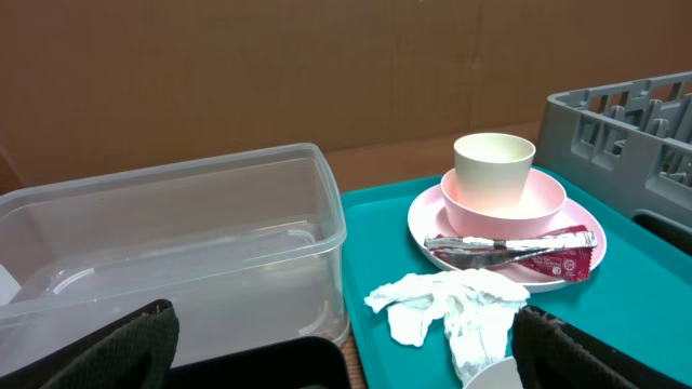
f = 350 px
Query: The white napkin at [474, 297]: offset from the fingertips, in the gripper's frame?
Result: Right 10.1 cm, down 12.2 cm, forward 14.2 cm
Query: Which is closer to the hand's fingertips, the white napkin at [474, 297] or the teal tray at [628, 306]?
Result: The white napkin
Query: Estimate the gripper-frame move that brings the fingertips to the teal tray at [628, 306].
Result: Right 22.7 cm, down 13.0 cm, forward 14.1 cm
